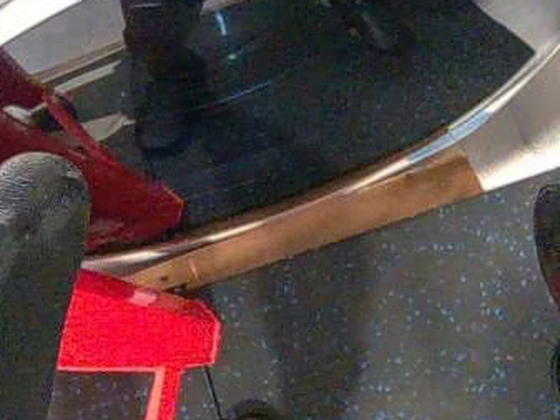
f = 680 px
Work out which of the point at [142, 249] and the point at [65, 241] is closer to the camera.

The point at [65, 241]

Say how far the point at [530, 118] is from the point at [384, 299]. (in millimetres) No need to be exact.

Approx. 316 mm

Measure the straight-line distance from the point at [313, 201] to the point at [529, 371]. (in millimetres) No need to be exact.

Approx. 256 mm

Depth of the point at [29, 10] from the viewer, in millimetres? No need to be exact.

Approx. 207 mm

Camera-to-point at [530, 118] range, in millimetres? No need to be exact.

Approx. 820 mm

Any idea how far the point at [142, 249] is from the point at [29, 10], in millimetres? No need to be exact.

Approx. 451 mm

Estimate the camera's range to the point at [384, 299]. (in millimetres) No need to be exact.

Approx. 679 mm

